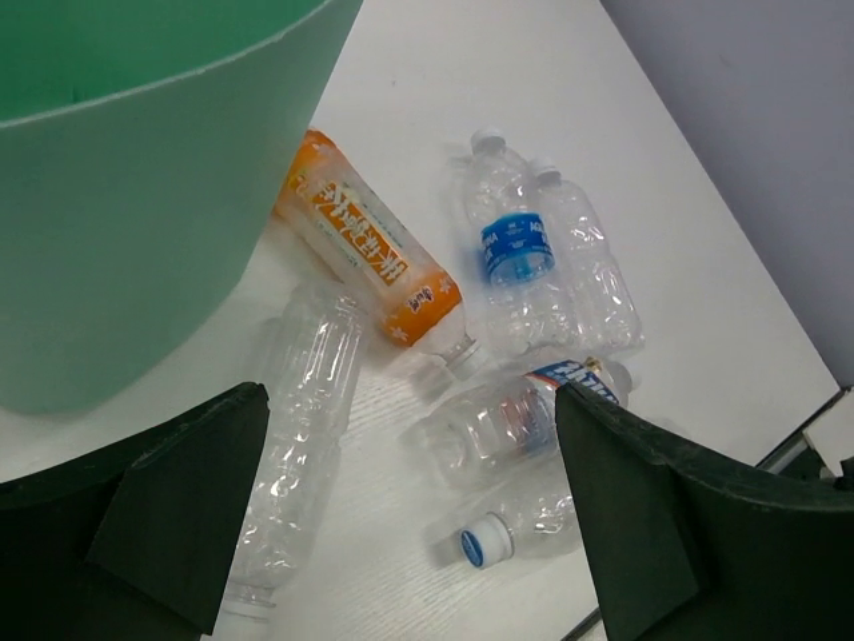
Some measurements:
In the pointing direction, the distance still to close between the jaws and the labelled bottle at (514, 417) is 10 cm.
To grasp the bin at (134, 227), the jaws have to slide left.
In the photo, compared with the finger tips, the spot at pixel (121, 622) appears lower.
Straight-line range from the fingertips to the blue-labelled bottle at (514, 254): 31 cm.
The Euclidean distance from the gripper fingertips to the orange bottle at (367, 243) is 24 cm.
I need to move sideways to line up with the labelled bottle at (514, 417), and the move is 7 cm right.
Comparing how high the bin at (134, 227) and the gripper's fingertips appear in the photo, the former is higher.
